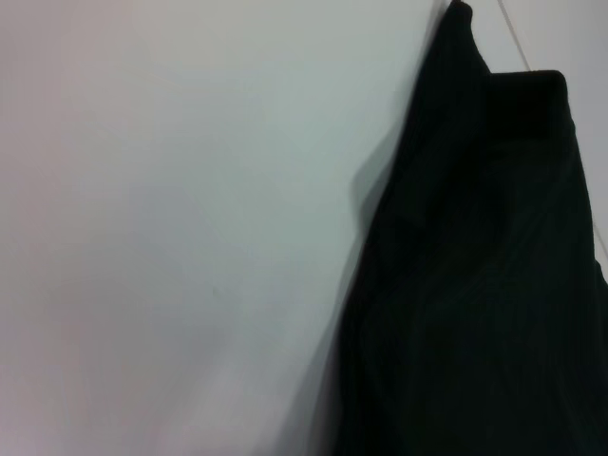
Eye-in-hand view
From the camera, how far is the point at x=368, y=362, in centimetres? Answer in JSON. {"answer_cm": 19.7}
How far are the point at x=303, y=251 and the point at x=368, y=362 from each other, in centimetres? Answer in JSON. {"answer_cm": 4.4}
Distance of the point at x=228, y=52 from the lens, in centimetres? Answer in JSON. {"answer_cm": 17.4}
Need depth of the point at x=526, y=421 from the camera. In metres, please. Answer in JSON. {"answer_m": 0.270}
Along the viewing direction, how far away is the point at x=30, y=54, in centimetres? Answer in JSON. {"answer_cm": 13.0}
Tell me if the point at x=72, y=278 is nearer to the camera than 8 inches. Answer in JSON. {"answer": true}
